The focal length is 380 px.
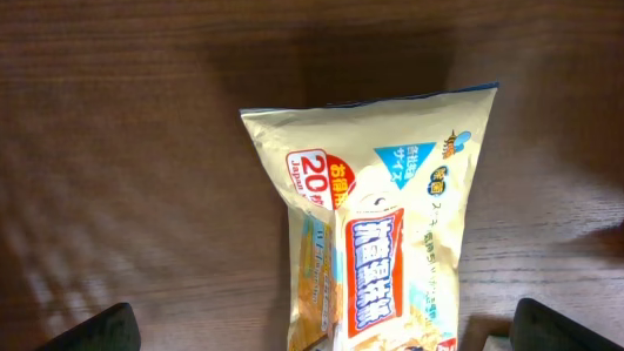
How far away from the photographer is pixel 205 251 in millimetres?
269

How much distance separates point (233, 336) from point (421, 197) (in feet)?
0.593

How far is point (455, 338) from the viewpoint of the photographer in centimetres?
26.3

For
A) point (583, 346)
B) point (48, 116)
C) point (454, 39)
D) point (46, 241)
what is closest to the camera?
point (583, 346)

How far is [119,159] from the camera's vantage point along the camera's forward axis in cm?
25.0

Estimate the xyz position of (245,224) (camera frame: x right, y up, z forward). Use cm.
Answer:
(-4.5, -3.4, 26.2)

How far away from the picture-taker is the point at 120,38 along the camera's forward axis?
0.228 metres

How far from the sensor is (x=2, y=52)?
23.2 cm

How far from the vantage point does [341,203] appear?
0.199m

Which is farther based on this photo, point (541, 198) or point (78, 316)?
point (78, 316)

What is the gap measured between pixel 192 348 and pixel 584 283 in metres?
0.301

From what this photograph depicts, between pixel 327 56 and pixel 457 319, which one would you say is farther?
pixel 457 319

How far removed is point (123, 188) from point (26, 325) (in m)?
0.144

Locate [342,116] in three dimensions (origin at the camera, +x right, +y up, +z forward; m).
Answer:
(0.015, 0.029, 0.188)

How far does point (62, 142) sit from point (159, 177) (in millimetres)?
63

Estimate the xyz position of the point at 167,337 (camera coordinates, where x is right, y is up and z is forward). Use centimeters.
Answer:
(-11.1, -12.5, 29.3)

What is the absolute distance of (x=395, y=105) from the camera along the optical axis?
0.191m

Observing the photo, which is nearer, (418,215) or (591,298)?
(418,215)

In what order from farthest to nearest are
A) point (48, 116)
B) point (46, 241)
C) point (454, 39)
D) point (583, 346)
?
point (46, 241) > point (48, 116) > point (454, 39) > point (583, 346)

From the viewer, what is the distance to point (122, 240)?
268 millimetres

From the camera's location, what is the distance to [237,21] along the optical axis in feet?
0.731

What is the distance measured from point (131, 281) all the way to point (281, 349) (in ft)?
0.404

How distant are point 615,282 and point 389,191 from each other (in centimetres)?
20.6
